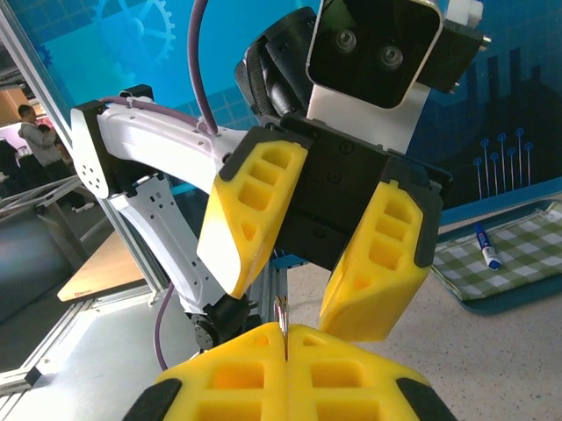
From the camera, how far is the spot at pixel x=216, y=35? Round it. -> That's 65 cm.
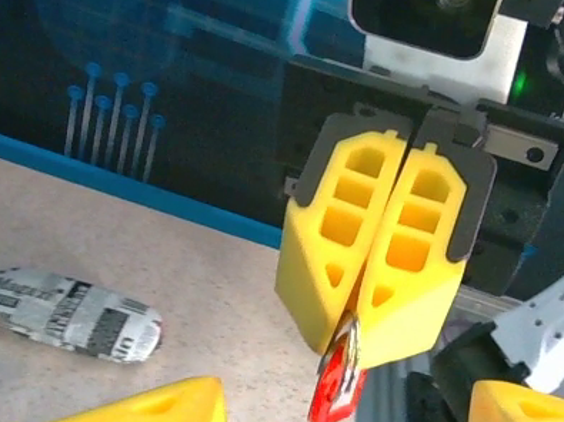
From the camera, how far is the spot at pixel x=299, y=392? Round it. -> That's 55 cm.
